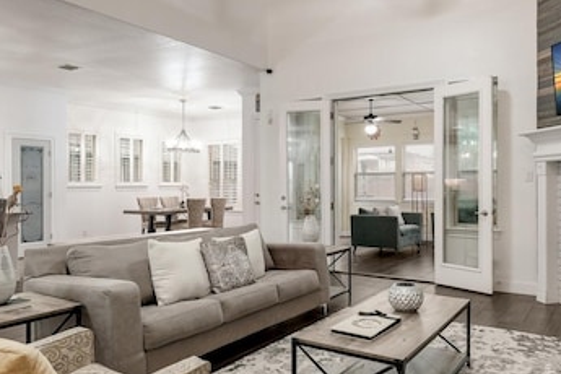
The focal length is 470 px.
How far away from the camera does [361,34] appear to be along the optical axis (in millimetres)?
5856

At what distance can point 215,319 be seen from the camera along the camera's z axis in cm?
302

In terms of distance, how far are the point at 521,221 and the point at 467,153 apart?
3.03 feet

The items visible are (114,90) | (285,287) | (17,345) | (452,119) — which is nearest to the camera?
(17,345)

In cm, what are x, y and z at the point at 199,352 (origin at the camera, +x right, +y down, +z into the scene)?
(-48, 100, 298)

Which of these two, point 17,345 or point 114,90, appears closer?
point 17,345

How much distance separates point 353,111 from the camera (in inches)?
357

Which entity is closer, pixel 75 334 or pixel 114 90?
pixel 75 334

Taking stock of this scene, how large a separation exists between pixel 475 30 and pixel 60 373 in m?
4.83

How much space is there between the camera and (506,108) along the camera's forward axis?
4.74 meters

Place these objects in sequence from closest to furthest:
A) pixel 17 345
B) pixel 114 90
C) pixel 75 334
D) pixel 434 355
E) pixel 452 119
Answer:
pixel 17 345
pixel 75 334
pixel 434 355
pixel 452 119
pixel 114 90

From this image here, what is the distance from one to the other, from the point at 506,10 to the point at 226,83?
4.14 m

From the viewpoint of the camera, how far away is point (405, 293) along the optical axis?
2586 mm

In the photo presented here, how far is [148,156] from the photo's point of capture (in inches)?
421

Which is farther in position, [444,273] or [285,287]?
[444,273]

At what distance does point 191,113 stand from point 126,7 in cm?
608

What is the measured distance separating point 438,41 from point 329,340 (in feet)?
13.6

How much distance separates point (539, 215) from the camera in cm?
434

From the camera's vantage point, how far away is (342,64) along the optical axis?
601 cm

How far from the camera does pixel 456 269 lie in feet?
16.4

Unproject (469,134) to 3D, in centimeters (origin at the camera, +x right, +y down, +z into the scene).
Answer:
(208, -58, 499)

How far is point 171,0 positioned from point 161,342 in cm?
376

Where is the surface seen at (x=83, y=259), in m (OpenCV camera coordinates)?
(-1.17, 0.44, 3.06)
